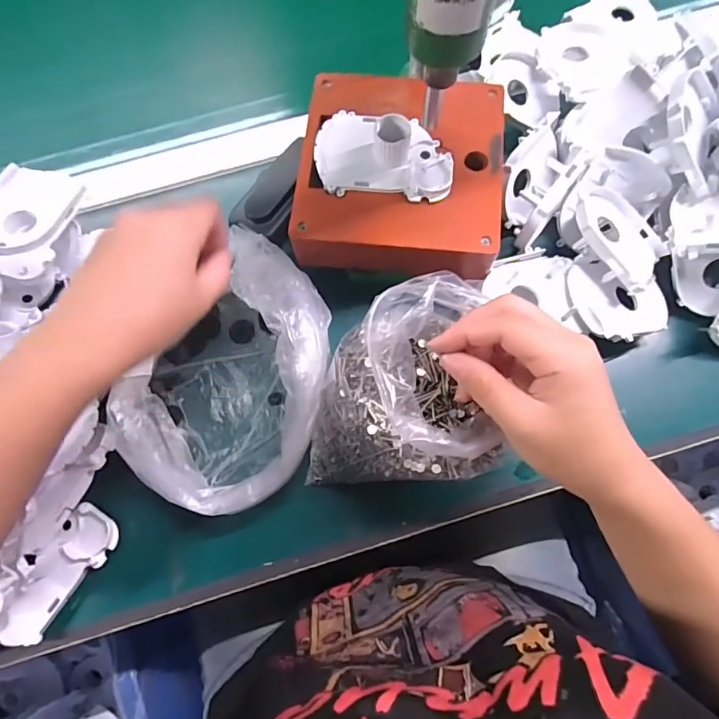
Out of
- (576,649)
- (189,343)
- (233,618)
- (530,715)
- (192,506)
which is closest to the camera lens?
(530,715)

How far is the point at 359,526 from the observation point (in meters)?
0.361

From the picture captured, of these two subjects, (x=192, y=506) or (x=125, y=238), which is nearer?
(x=125, y=238)

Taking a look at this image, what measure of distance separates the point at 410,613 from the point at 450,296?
221 millimetres

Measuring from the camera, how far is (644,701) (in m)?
0.193

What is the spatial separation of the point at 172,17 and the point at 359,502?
2.005m

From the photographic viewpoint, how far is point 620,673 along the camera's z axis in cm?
20.6

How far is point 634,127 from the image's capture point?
1.238 ft

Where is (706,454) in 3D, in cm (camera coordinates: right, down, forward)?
(49.8, 13.7, 69.1)

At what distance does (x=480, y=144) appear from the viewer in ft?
1.190

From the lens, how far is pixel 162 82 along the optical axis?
1818 millimetres

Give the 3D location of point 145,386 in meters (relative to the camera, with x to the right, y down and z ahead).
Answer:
(-0.157, 0.020, 0.353)

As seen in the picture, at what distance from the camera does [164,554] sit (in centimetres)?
35.0

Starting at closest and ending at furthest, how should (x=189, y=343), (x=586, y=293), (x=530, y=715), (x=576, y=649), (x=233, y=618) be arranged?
(x=530, y=715) < (x=576, y=649) < (x=586, y=293) < (x=189, y=343) < (x=233, y=618)

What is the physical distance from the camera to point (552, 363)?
0.232m

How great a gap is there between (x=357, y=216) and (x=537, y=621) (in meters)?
0.281

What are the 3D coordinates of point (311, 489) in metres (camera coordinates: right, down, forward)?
(-0.037, 0.099, 0.366)

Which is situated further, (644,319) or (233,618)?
(233,618)

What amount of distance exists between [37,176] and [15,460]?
0.271 metres

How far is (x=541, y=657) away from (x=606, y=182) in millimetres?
339

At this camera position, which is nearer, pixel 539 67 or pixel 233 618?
pixel 539 67

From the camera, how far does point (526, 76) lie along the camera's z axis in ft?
1.398

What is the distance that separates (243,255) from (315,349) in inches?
3.84
